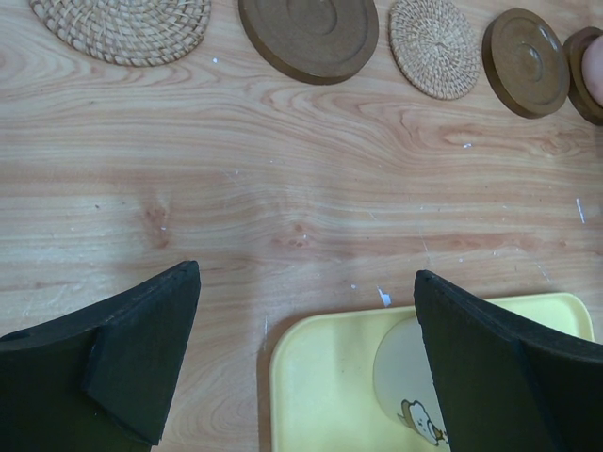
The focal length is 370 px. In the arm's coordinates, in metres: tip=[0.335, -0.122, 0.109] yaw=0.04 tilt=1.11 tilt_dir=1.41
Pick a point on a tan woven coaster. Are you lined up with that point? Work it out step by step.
Tan woven coaster: pixel (118, 32)
Going straight down, the gripper lands at: (252, 284)
Gap right in the image ≈ -0.094 m
Gap up in the image ≈ 0.149 m
Image right, in the arm's axes = (cos(yaw), sin(yaw)) = (cos(0.04), sin(0.04)) = (0.999, 0.040)
Image up, in the arm's axes = (-sin(yaw), cos(yaw)) = (-0.040, 0.999)
Move = gap right × image right + gap up × image up = -0.094 × (0.999, 0.040) + 0.149 × (-0.040, 0.999) = (-0.100, 0.145) m
Target = tip + move = (0.335, -0.122) + (-0.100, 0.145) = (0.235, 0.023) m
Distance to move = √((-0.100)² + 0.145²) = 0.176 m
Lined up (within 0.02 m)? 0.176 ≥ 0.02, so no
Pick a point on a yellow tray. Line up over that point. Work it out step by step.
Yellow tray: pixel (325, 409)
Going straight down, the gripper lands at: (252, 284)
Gap right in the image ≈ 0.054 m
Gap up in the image ≈ -0.080 m
Image right, in the arm's axes = (cos(yaw), sin(yaw)) = (cos(0.04), sin(0.04)) = (0.999, 0.040)
Image up, in the arm's axes = (-sin(yaw), cos(yaw)) = (-0.040, 0.999)
Move = gap right × image right + gap up × image up = 0.054 × (0.999, 0.040) + (-0.080) × (-0.040, 0.999) = (0.057, -0.078) m
Target = tip + move = (0.335, -0.122) + (0.057, -0.078) = (0.392, -0.200) m
Distance to move = √(0.057² + (-0.078)²) = 0.097 m
Lined up already (within 0.02 m)? 0.097 ≥ 0.02, so no
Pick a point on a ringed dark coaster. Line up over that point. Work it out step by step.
Ringed dark coaster: pixel (318, 41)
Going straight down, the gripper lands at: (252, 284)
Gap right in the image ≈ 0.036 m
Gap up in the image ≈ 0.179 m
Image right, in the arm's axes = (cos(yaw), sin(yaw)) = (cos(0.04), sin(0.04)) = (0.999, 0.040)
Image up, in the arm's axes = (-sin(yaw), cos(yaw)) = (-0.040, 0.999)
Move = gap right × image right + gap up × image up = 0.036 × (0.999, 0.040) + 0.179 × (-0.040, 0.999) = (0.029, 0.180) m
Target = tip + move = (0.335, -0.122) + (0.029, 0.180) = (0.364, 0.058) m
Distance to move = √(0.029² + 0.180²) = 0.182 m
Lined up already (within 0.02 m)? 0.182 ≥ 0.02, so no
